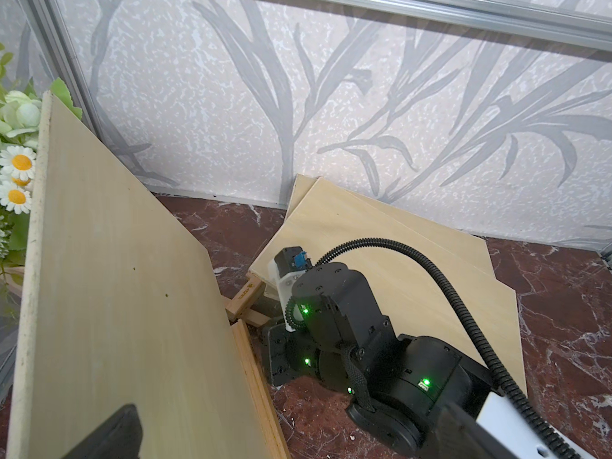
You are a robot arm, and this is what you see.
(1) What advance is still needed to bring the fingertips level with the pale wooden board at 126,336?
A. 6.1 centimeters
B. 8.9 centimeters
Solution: B.
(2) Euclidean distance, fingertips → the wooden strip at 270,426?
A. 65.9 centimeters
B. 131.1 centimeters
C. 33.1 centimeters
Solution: C.
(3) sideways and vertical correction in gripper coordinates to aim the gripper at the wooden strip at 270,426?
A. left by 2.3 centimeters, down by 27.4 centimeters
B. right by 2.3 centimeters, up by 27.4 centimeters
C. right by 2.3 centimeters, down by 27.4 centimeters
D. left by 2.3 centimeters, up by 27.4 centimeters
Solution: A.
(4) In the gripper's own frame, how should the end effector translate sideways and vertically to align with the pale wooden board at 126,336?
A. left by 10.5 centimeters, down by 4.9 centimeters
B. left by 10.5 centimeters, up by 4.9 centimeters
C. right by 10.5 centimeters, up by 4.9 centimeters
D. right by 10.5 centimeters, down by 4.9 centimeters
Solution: A.
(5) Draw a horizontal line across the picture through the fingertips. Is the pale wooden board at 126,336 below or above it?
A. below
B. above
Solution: B.
